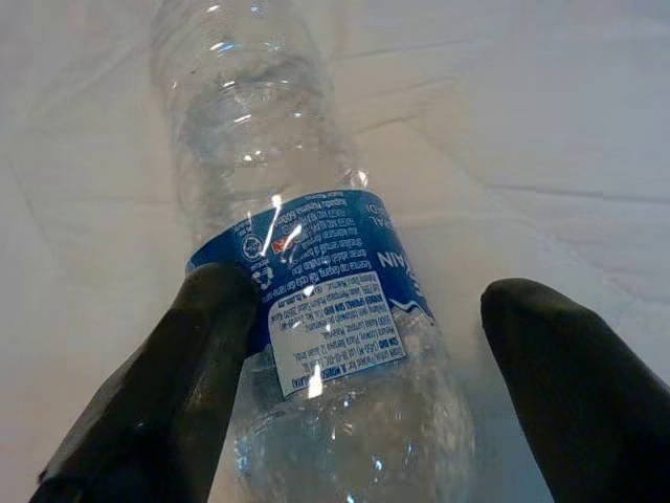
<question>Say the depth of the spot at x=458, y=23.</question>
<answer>The spot at x=458, y=23 sits about 17.1cm away.</answer>
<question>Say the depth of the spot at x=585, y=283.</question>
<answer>The spot at x=585, y=283 sits about 12.0cm away.</answer>
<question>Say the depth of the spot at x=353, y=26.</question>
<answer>The spot at x=353, y=26 sits about 17.8cm away.</answer>
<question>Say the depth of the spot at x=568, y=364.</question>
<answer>The spot at x=568, y=364 sits about 6.9cm away.</answer>
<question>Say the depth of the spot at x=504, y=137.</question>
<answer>The spot at x=504, y=137 sits about 14.5cm away.</answer>
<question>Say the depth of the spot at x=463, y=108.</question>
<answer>The spot at x=463, y=108 sits about 15.3cm away.</answer>
